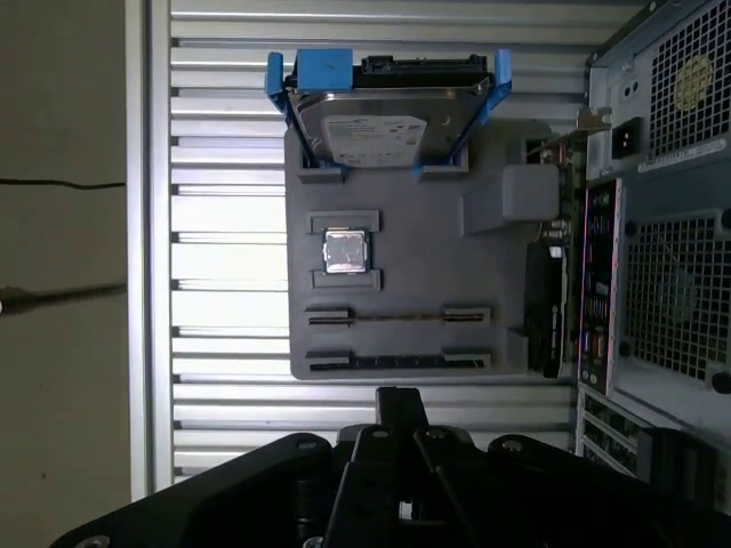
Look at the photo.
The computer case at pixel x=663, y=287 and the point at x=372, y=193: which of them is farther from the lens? The point at x=372, y=193
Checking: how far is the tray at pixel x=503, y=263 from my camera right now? About 366 millimeters
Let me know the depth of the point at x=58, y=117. About 1164 millimeters
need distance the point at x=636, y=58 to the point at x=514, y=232 About 148 millimeters
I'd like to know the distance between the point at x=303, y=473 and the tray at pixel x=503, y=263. About 295 millimeters
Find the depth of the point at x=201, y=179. About 370 millimeters
